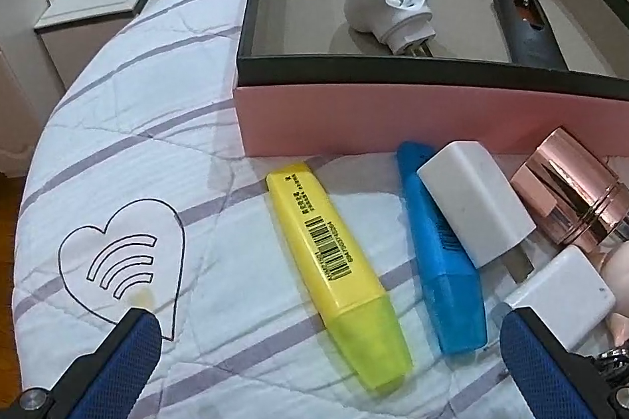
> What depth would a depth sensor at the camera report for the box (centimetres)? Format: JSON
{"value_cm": 16.8}
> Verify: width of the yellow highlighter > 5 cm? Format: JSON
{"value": false}
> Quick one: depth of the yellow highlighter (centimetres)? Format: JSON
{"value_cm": 14.8}
